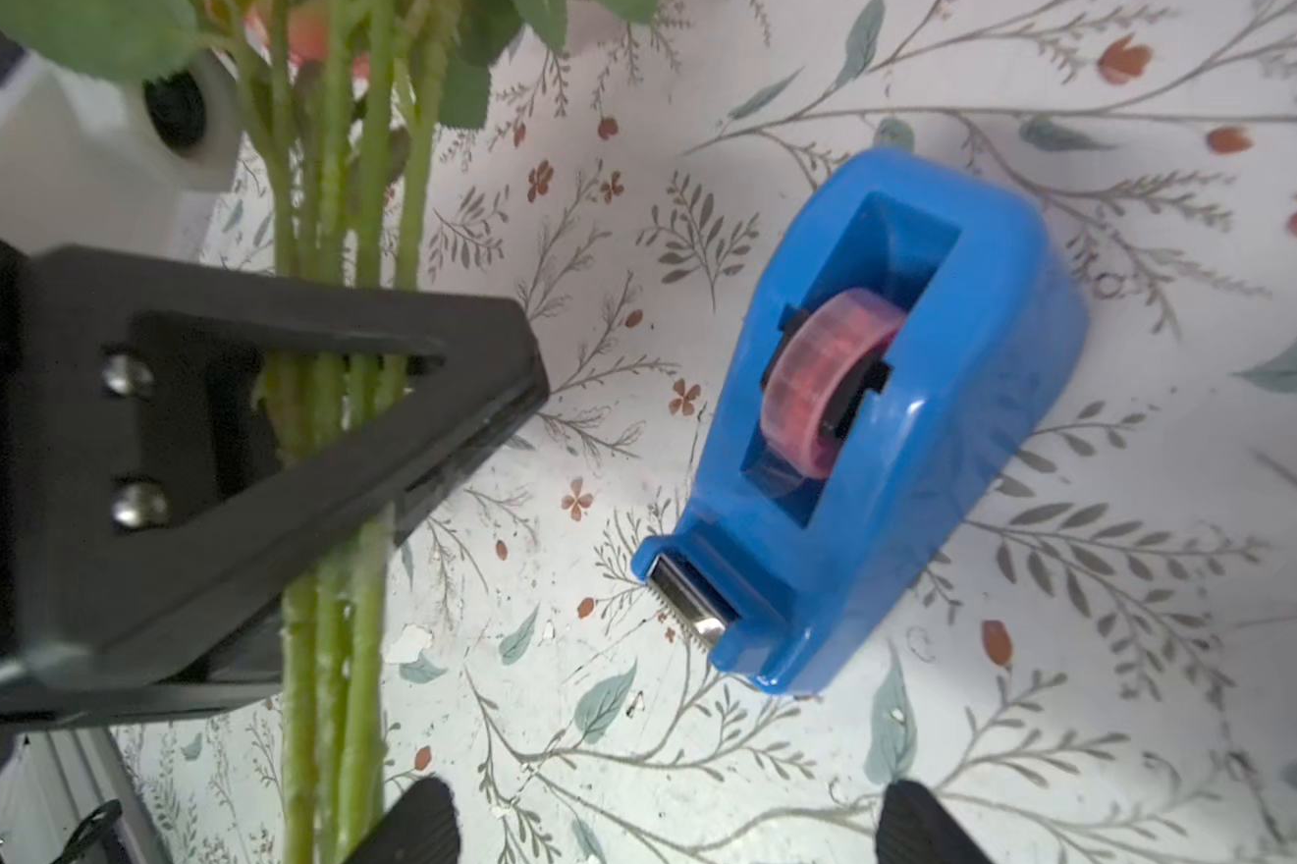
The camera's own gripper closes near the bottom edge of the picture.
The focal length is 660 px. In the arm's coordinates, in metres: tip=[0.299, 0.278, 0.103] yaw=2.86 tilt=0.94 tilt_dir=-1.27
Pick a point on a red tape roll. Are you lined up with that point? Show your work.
Red tape roll: at (855, 325)
Where the gripper would land, going straight down: (885, 752)
Gap right in the image ≈ 0.019 m, after correcting for the viewing angle (in raw pixels, the point is left of the landing spot)
Gap up in the image ≈ 0.081 m
Image right, in the arm's axes = (cos(yaw), sin(yaw)) = (cos(2.86), sin(2.86)) = (-0.961, 0.278)
Image up, in the arm's axes = (-sin(yaw), cos(yaw)) = (-0.278, -0.961)
Move = gap right × image right + gap up × image up = 0.019 × (-0.961, 0.278) + 0.081 × (-0.278, -0.961) = (-0.041, -0.073) m
Target = tip + move = (0.299, 0.278) + (-0.041, -0.073) = (0.258, 0.205) m
Length of the move = √((-0.041)² + (-0.073)²) = 0.084 m
Lined up (within 0.02 m)? 0.084 ≥ 0.02, so no
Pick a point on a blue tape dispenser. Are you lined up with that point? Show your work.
Blue tape dispenser: at (914, 329)
Where the gripper would land, going straight down: (885, 752)
Gap right in the image ≈ 0.029 m
Gap up in the image ≈ 0.079 m
Image right, in the arm's axes = (cos(yaw), sin(yaw)) = (cos(2.86), sin(2.86)) = (-0.961, 0.278)
Image up, in the arm's axes = (-sin(yaw), cos(yaw)) = (-0.278, -0.961)
Move = gap right × image right + gap up × image up = 0.029 × (-0.961, 0.278) + 0.079 × (-0.278, -0.961) = (-0.050, -0.068) m
Target = tip + move = (0.299, 0.278) + (-0.050, -0.068) = (0.249, 0.210) m
Length of the move = √((-0.050)² + (-0.068)²) = 0.084 m
Lined up (within 0.02 m)? 0.084 ≥ 0.02, so no
